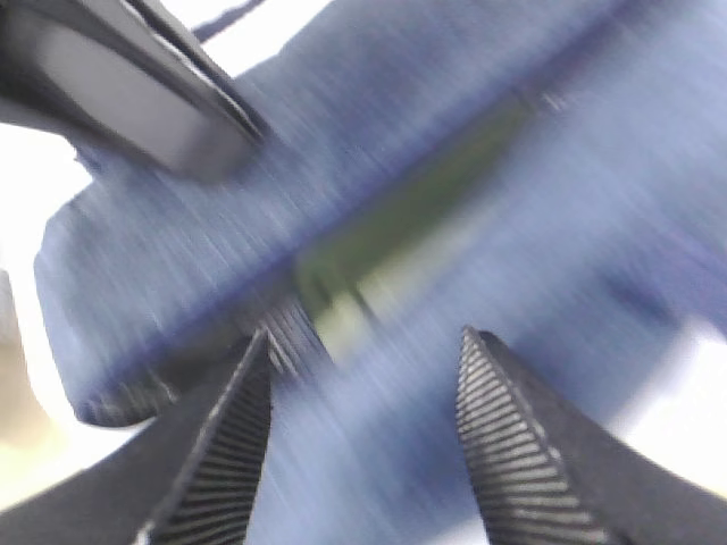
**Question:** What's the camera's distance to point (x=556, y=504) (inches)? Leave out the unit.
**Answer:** 2.7

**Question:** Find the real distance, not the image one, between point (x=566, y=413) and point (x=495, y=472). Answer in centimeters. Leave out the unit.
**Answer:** 1.8

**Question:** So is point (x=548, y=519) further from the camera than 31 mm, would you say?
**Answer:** Yes.

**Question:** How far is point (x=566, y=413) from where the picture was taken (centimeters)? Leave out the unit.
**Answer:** 8.5

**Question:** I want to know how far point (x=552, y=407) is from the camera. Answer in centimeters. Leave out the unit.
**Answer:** 8.7

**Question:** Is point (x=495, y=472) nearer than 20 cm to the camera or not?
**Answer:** Yes.

